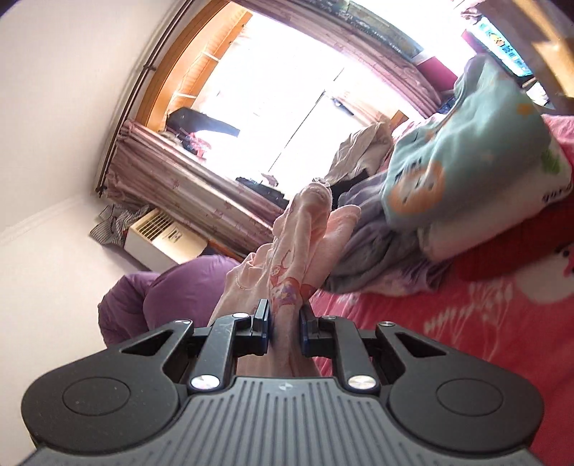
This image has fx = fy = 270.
point (241, 86) distance to camera:
10.1 feet
point (56, 295) distance to camera:
4.7 feet
point (79, 234) distance to camera:
6.5 feet
point (490, 106) distance to camera:
0.5 feet
point (207, 208) distance to camera:
7.4 feet
point (276, 52) distance to camera:
9.0 feet
straight-line distance point (276, 52) to point (207, 208):
7.3 feet
Euclidean distance point (56, 295) to point (241, 86):
10.3 feet
